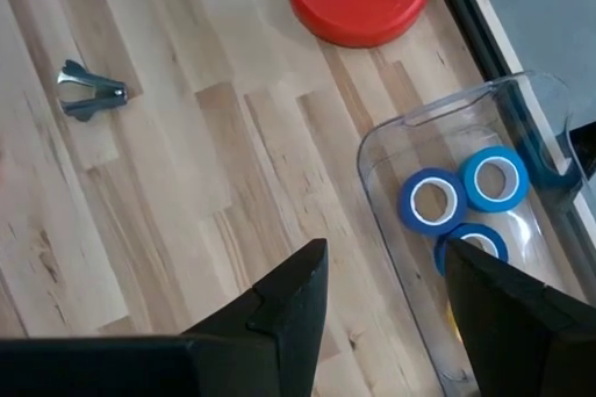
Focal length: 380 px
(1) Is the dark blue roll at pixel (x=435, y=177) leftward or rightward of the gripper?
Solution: right
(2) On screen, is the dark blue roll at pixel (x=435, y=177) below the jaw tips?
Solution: no
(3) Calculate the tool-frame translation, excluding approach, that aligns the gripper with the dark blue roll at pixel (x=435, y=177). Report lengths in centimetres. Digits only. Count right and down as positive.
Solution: (6.2, 5.6)
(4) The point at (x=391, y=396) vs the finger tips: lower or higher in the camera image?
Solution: lower
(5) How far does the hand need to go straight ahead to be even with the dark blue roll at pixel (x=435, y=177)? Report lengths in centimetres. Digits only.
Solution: 23.1
